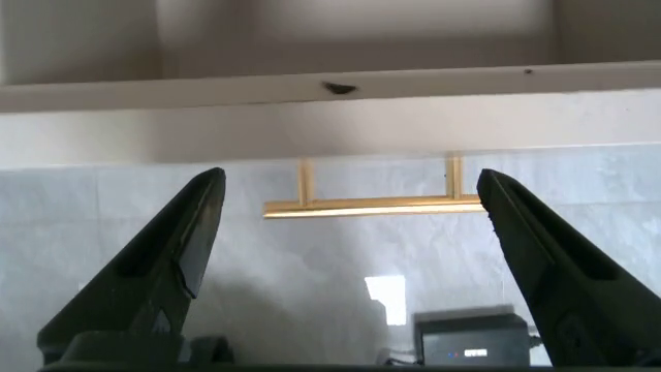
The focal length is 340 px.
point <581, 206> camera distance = 71 cm
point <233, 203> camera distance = 70 cm
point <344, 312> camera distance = 70 cm
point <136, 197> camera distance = 71 cm
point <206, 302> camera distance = 70 cm
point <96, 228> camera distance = 72 cm
